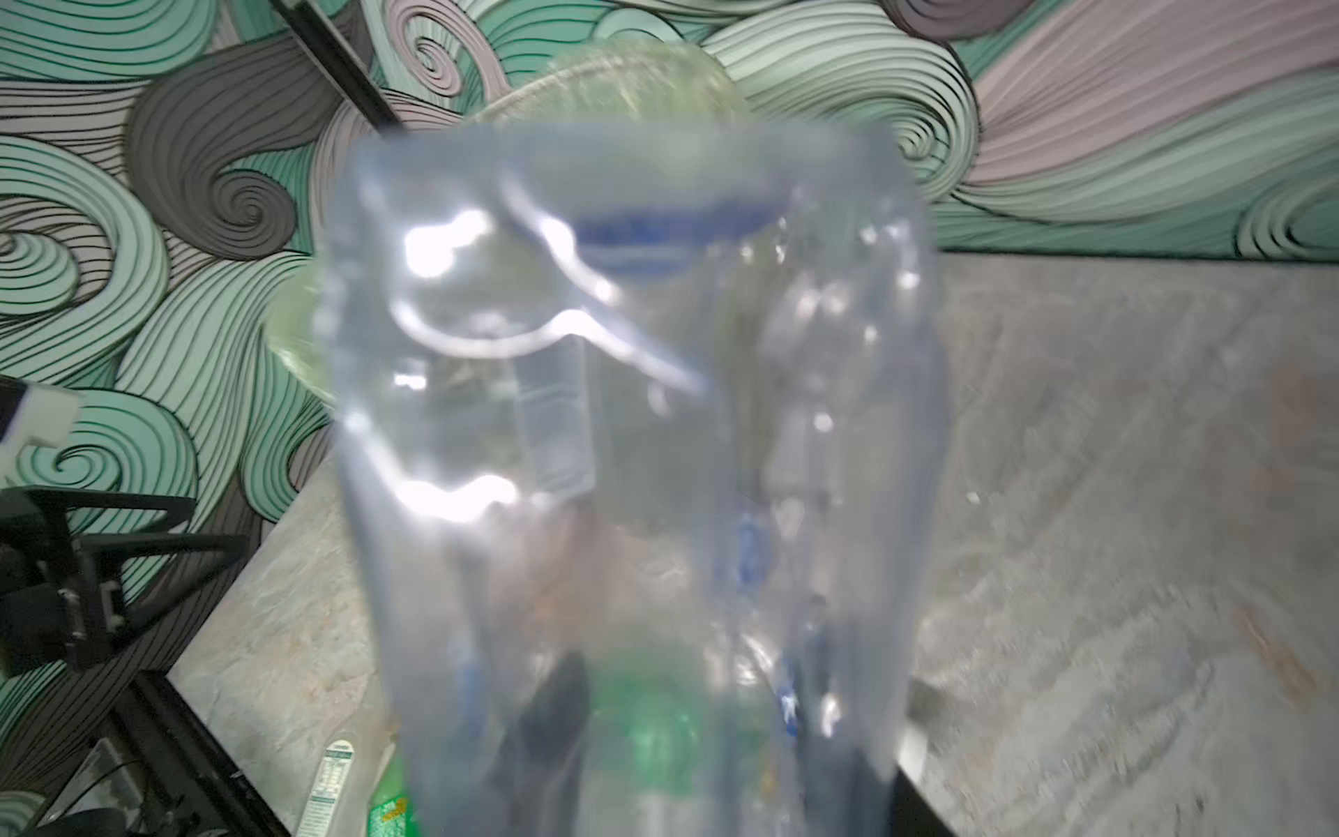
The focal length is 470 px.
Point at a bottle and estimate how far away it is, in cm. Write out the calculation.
Pixel: (351, 762)
Edge pixels: (321, 750), (379, 770)
Size in the image = √((379 - 321)² + (770 - 750)²) = 61 px
Physical size ≈ 5.3 cm
Depth = focal length · physical size / size in the image = 470 · 5.3 / 61 = 40.8 cm
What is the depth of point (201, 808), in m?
0.46
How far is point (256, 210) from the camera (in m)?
0.61
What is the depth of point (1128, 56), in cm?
35.3
